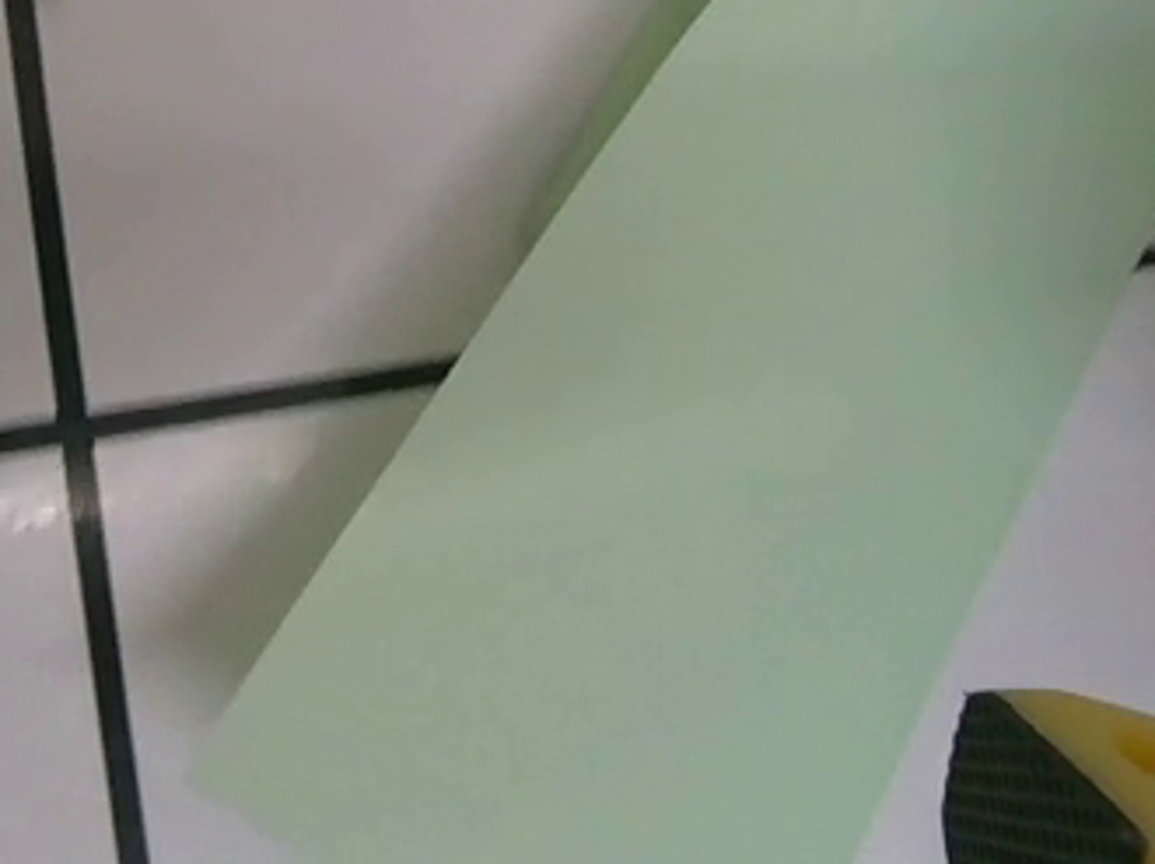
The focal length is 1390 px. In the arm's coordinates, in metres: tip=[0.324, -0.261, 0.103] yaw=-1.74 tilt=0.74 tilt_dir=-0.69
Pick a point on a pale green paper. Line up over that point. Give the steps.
Pale green paper: pixel (582, 704)
Going straight down, the gripper lands at: (157, 627)
Gap right in the image ≈ 0.061 m
Gap up in the image ≈ -0.014 m
Image right, in the arm's axes = (cos(yaw), sin(yaw)) = (cos(-1.74), sin(-1.74)) = (-0.168, -0.986)
Image up, in the arm's axes = (-sin(yaw), cos(yaw)) = (0.986, -0.168)
Move = gap right × image right + gap up × image up = 0.061 × (-0.168, -0.986) + (-0.014) × (0.986, -0.168) = (-0.024, -0.058) m
Target = tip + move = (0.324, -0.261) + (-0.024, -0.058) = (0.300, -0.319) m
Distance to move = √((-0.024)² + (-0.058)²) = 0.063 m
Lined up before the move (within 0.02 m)? 0.063 ≥ 0.02, so no
